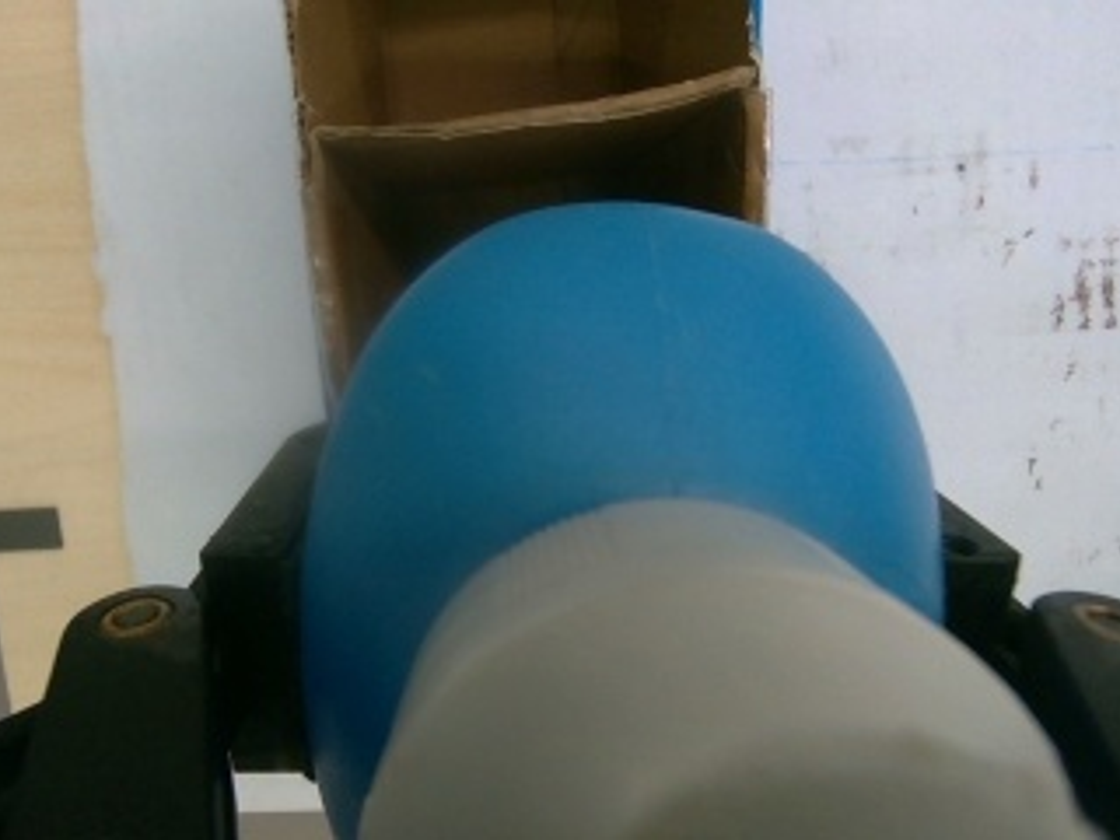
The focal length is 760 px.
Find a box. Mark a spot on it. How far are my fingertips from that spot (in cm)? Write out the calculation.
Where the fingertips would meet: at (562, 472), depth ≈ 11.4 cm
Box: at (421, 141), depth ≈ 16.9 cm
Ahead = object depth - fingertip depth = 16.9 - 11.4 = 5.5 cm
Right of the fingertips ≈ -2.6 cm
Down from the fingertips ≈ -7.0 cm
Total distance = √(ahead² + right² + down²) = √(5.5² + (-2.6)² + (-7.0)²) = 9.3 cm
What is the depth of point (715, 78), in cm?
16.1
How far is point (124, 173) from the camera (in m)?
0.33
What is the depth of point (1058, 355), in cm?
33.7
